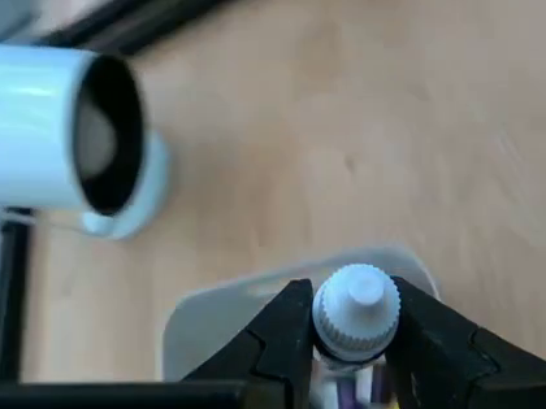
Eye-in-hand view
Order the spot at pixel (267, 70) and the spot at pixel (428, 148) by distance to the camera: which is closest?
spot at pixel (428, 148)

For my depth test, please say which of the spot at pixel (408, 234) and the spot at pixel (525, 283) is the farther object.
spot at pixel (408, 234)

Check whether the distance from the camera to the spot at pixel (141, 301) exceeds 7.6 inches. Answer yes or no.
yes

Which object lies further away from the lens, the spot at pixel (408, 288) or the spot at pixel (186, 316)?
spot at pixel (186, 316)

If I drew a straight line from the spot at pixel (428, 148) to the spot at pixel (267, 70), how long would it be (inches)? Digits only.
5.6

